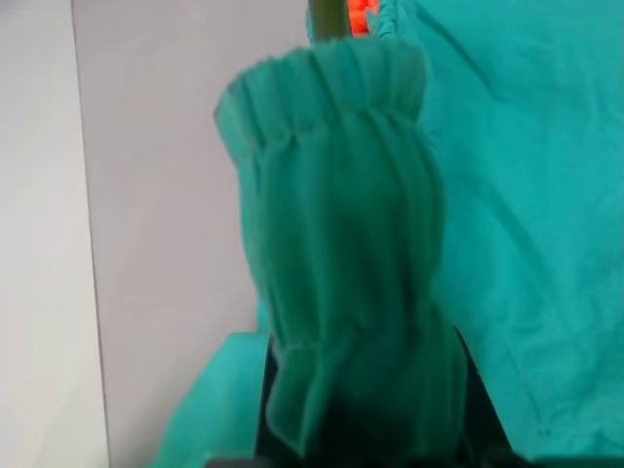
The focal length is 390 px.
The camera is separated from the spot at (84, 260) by 0.267 m.
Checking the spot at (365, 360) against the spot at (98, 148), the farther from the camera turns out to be the spot at (98, 148).
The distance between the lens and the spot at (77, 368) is 0.238 m.
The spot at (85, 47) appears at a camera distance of 0.366 m.
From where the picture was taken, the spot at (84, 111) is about 0.330 m away.
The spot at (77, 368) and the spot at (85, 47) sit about 0.303 m from each other.
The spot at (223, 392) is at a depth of 0.164 m.
